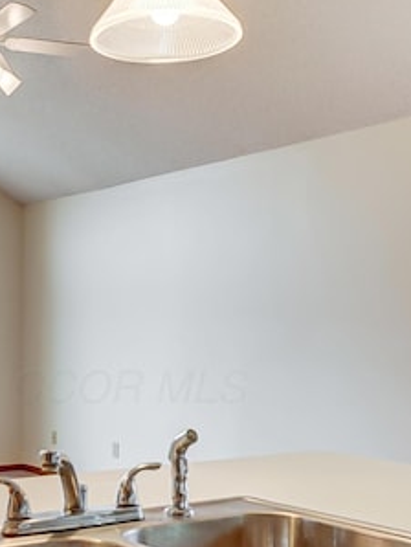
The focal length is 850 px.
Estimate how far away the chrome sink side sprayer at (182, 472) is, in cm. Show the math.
Endpoints: (186, 429), (178, 517)
Actual size: about 17.0 cm
Size in the image = sqrt((186 - 178)^2 + (517 - 429)^2) = 88 px
Distance = focal length * actual size / size in the image = 850 * 17.0 / 88 = 164.2 cm
